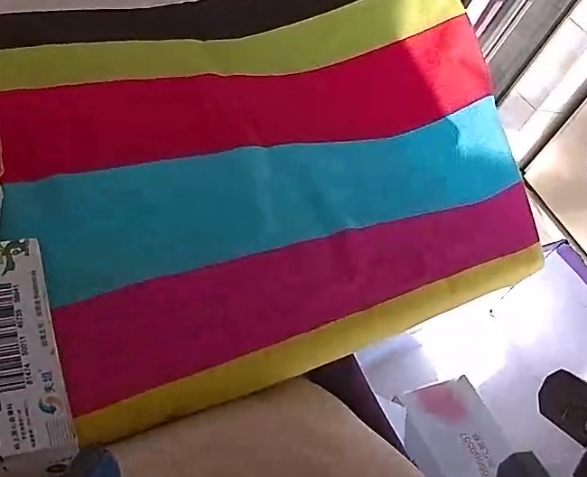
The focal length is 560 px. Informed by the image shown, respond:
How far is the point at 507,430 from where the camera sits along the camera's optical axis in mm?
431

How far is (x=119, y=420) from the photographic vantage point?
6.48 inches

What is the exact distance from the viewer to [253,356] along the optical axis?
20.3 centimetres

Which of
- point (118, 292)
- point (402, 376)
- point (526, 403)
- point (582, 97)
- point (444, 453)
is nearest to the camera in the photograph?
point (118, 292)

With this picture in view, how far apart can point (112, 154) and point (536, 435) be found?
0.42 m

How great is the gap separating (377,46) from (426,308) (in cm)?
20.1

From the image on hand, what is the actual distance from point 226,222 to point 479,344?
32.9cm

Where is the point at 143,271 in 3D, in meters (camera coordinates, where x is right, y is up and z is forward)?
(-0.057, -0.012, 0.208)

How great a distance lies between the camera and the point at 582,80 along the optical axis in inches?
58.95

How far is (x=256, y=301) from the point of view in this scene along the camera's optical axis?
22.1 centimetres

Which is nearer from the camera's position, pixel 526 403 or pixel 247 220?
pixel 247 220

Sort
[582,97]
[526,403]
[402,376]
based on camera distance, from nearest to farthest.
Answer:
[402,376] → [526,403] → [582,97]

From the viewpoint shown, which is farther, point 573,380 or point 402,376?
point 402,376

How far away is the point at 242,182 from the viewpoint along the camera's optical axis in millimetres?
265

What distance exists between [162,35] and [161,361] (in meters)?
0.23

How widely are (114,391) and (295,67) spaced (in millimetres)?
259

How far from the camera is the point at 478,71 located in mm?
372

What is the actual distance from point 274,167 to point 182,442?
6.06 inches

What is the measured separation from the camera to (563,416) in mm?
170

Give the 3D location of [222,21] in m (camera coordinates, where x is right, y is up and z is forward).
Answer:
(-0.049, 0.150, 0.362)

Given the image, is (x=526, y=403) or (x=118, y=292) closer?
(x=118, y=292)

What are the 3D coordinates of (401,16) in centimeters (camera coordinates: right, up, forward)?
(7.6, 16.2, 37.8)

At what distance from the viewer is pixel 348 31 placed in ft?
1.23
